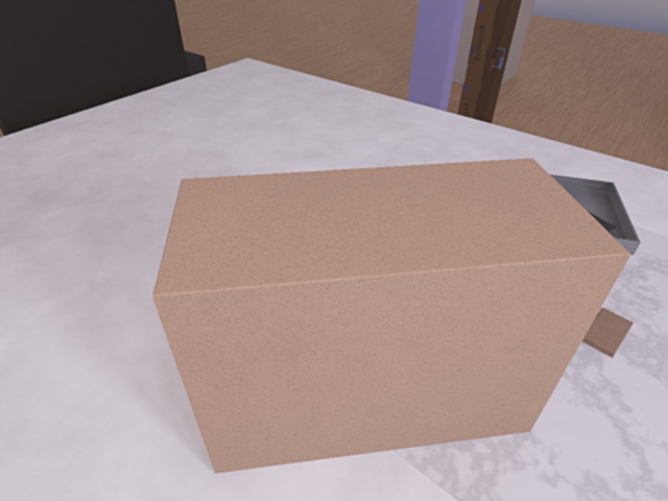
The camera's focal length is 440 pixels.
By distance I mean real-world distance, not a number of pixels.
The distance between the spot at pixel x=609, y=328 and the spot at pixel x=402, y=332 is 11.0 inches.
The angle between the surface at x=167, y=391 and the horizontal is 0°.
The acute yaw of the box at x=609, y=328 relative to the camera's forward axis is 44°.
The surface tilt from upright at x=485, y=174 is 90°.
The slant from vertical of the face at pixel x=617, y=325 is 90°.
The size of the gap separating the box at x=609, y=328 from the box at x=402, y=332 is 3.4 inches.
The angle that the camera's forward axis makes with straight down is 51°.
